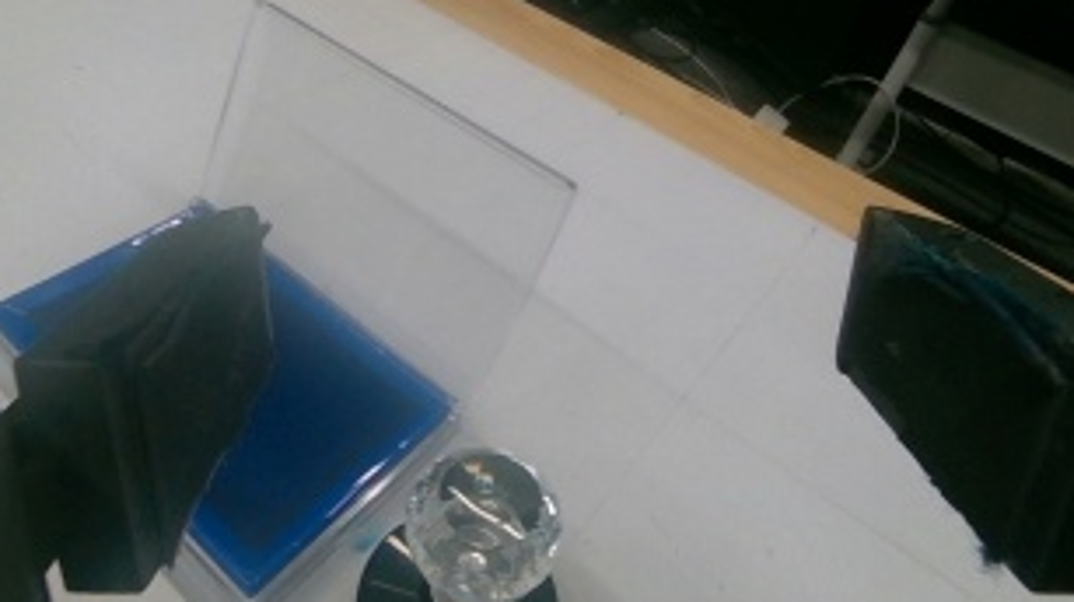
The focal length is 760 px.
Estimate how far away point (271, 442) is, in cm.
22.8
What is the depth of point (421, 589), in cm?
19.1
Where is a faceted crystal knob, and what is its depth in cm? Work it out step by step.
Position in the image: (484, 526)
Edge pixels: (448, 457), (518, 598)
Size in the image = sqrt((518 - 448)**2 + (598 - 457)**2) = 157 px
Real size ~ 3.3 cm
Depth = focal length * real size / size in the image = 760 * 3.3 / 157 = 16.0 cm
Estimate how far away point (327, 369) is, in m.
0.251
